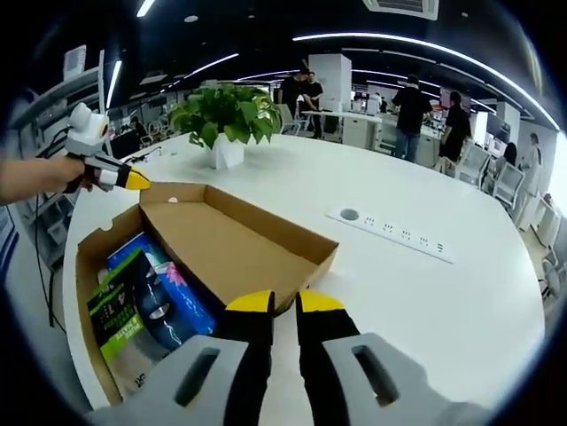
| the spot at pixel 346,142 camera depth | 9.1 feet |
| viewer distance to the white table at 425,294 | 0.7 feet |
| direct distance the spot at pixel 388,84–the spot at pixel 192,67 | 20.9 feet |
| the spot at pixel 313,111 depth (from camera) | 10.4 feet |
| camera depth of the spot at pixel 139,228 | 0.9 feet |
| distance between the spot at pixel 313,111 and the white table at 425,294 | 11.8 feet |
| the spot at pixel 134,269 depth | 0.5 feet |
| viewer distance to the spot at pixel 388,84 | 14.8 feet |
